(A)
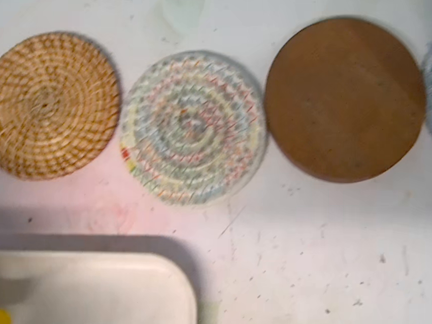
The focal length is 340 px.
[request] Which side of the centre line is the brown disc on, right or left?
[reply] right
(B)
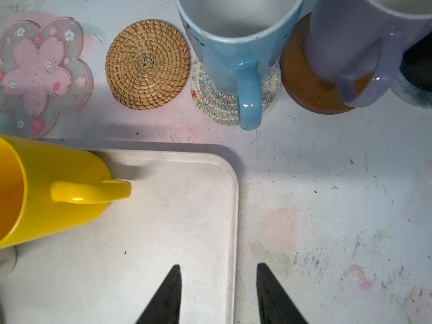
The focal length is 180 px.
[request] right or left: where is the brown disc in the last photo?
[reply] right
